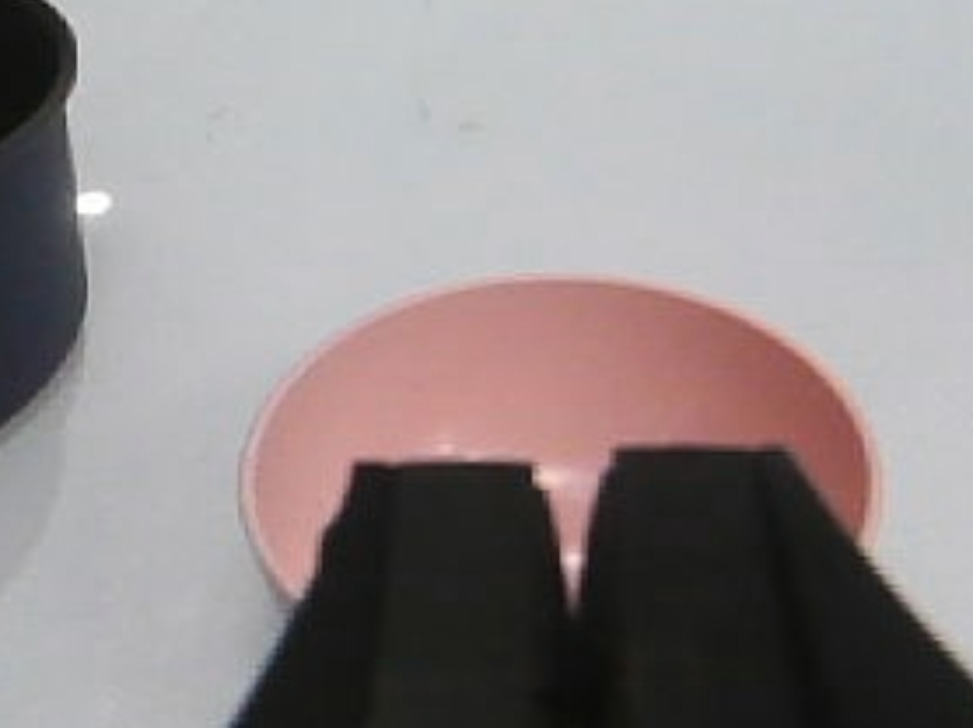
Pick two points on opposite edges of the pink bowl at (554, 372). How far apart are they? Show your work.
Actual size ≈ 13.5 cm
Edges: (251, 441), (859, 418)
Size in the image = √((859 - 251)² + (441 - 418)²) = 608 px
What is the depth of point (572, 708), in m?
0.102
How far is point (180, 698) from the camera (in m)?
0.384
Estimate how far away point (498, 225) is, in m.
0.559
